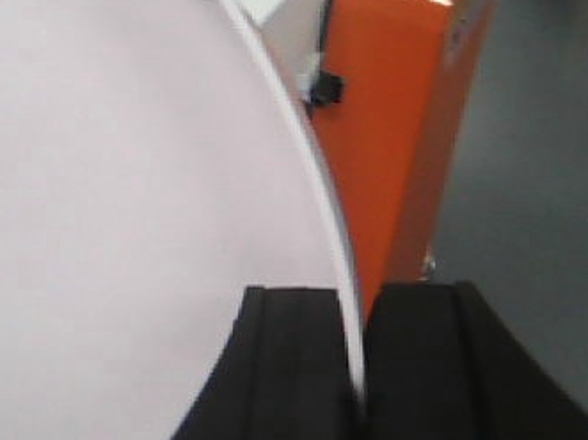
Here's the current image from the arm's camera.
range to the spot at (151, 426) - 15 centimetres.
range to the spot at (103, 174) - 15 centimetres.
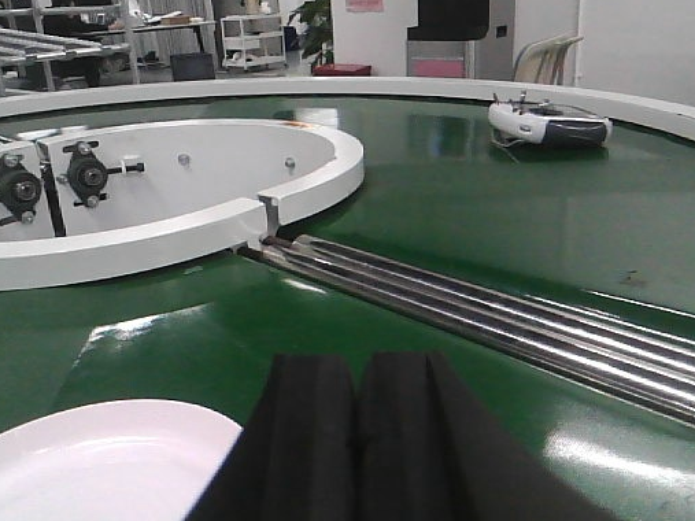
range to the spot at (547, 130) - 97 centimetres.
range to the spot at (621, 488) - 35 centimetres.
